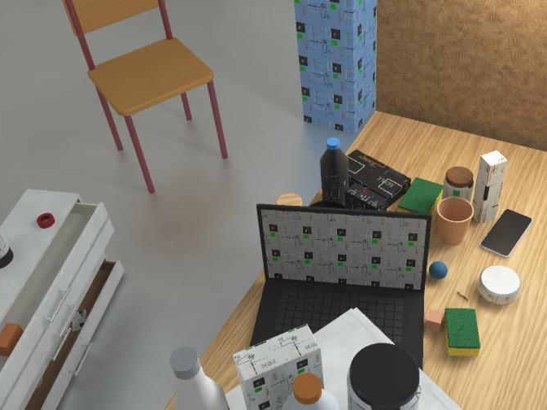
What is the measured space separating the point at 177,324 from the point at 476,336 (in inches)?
52.35

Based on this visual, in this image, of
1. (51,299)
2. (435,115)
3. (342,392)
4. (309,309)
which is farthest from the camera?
(51,299)

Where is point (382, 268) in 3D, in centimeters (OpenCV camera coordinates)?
(22.9, 13.3, 133.4)

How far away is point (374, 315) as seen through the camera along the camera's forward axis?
1.33 m

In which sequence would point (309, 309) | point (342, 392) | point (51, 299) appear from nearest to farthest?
point (342, 392), point (309, 309), point (51, 299)

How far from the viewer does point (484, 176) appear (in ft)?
4.60

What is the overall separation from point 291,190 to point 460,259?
55.01 inches

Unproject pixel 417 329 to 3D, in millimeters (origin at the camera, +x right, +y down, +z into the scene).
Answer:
(294, 254, 1294)

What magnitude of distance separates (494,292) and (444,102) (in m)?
0.63

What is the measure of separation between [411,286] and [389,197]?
269 mm

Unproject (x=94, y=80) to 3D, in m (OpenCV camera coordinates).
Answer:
(-0.763, -0.530, 2.705)

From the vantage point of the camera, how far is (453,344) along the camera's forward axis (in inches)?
48.61

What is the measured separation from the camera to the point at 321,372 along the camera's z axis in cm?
76.7

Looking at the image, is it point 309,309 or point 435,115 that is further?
point 435,115

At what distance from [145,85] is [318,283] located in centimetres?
154.2

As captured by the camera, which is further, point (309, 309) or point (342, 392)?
point (309, 309)

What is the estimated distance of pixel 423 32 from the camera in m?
1.62

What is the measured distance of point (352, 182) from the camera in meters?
1.61

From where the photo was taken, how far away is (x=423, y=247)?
4.193 feet

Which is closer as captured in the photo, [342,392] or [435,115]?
[342,392]

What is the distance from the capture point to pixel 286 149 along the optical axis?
297.0 cm

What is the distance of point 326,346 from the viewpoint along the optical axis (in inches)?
36.42

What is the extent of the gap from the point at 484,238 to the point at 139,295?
4.697 feet
